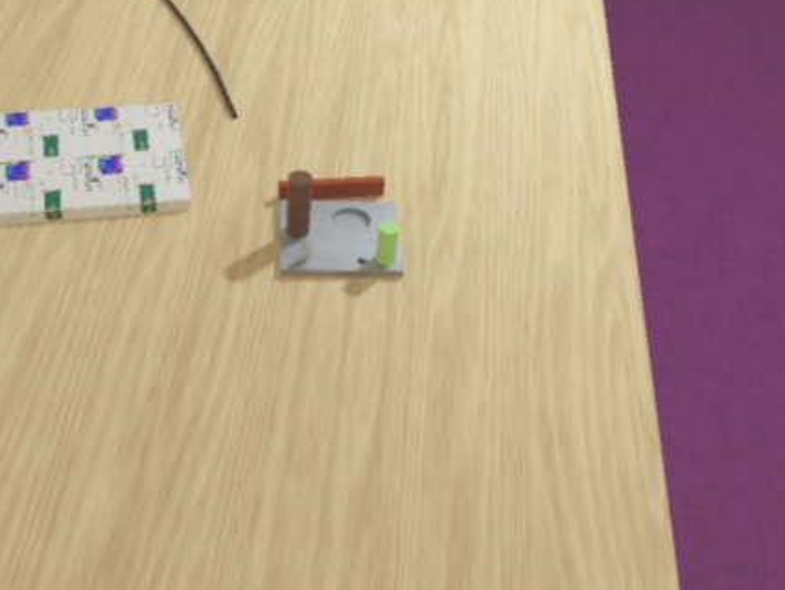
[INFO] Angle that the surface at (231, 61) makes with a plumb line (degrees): 90°
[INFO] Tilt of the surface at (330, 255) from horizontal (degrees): 0°
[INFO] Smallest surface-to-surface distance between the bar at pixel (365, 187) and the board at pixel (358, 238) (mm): 8 mm
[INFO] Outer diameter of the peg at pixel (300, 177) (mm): 22 mm
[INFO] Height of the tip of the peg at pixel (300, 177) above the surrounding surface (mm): 64 mm
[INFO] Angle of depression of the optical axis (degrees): 44°
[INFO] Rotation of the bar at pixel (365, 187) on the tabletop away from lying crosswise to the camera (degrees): 11°
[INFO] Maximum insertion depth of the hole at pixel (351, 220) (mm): 6 mm
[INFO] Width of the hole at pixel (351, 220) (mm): 37 mm
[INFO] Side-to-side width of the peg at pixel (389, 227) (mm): 18 mm
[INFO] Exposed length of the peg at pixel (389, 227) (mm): 38 mm
